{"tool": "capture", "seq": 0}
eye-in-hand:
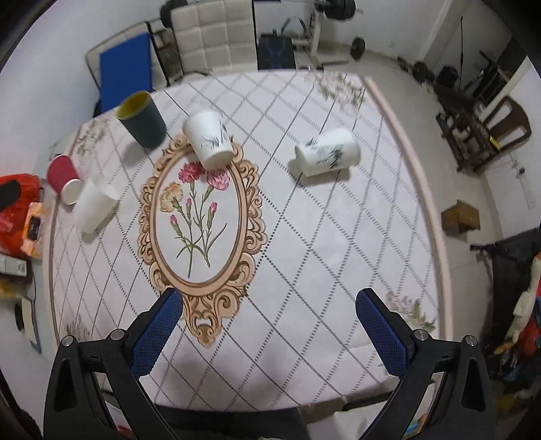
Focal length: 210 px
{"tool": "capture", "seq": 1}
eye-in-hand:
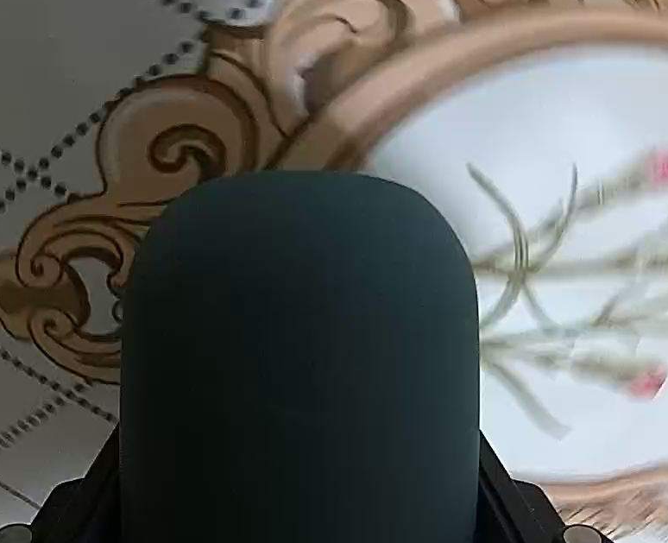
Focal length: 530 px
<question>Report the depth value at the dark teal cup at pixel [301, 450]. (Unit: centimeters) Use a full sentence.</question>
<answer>The camera sees the dark teal cup at pixel [301, 450] at a depth of 7.4 cm.</answer>
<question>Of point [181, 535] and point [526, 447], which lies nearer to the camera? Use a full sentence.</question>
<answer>From the camera's viewpoint, the closer of point [181, 535] and point [526, 447] is point [181, 535].</answer>
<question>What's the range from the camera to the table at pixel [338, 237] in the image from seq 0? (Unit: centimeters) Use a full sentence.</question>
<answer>The table at pixel [338, 237] in the image from seq 0 has a depth from the camera of 31.3 cm.</answer>
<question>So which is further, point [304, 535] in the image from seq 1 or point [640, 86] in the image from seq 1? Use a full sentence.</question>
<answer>Of point [304, 535] in the image from seq 1 and point [640, 86] in the image from seq 1, the camera is farther from point [640, 86] in the image from seq 1.</answer>
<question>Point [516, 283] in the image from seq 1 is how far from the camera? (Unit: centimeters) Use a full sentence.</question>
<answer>Relative to the camera, point [516, 283] in the image from seq 1 sits at a depth of 13.7 cm.</answer>
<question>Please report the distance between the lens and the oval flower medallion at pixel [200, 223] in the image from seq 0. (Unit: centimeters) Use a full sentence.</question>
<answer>The camera is separated from the oval flower medallion at pixel [200, 223] in the image from seq 0 by 31.4 cm.</answer>
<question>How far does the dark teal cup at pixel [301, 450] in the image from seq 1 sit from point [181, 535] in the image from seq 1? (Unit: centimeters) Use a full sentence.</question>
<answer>In the real scene, point [181, 535] in the image from seq 1 and the dark teal cup at pixel [301, 450] in the image from seq 1 are separated by 2.4 cm, point to point.</answer>
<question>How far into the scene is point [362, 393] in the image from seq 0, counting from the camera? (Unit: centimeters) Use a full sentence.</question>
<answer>Point [362, 393] in the image from seq 0 appears at a camera distance of 24.3 cm.</answer>
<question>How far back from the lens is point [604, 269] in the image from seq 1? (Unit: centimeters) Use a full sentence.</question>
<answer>From where the picture was taken, point [604, 269] in the image from seq 1 is about 13.7 cm away.</answer>
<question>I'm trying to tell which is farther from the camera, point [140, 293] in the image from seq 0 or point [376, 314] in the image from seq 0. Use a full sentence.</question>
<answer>From the camera's viewpoint, the farther of point [140, 293] in the image from seq 0 and point [376, 314] in the image from seq 0 is point [140, 293] in the image from seq 0.</answer>
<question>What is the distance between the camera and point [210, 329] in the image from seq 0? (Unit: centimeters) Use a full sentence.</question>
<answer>The camera sees point [210, 329] in the image from seq 0 at a depth of 27.5 cm.</answer>
